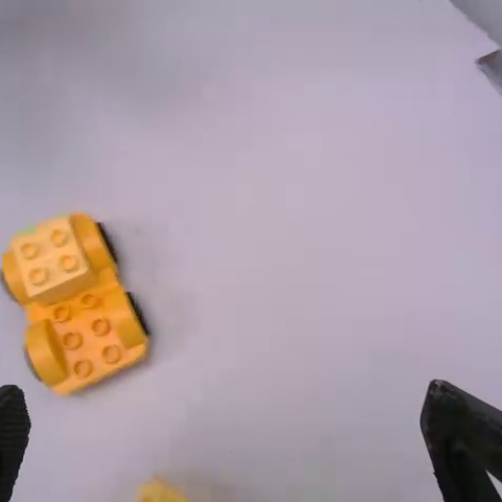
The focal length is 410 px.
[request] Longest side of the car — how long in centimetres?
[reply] 8.8 cm
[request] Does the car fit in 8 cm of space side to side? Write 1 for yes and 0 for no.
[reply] 1
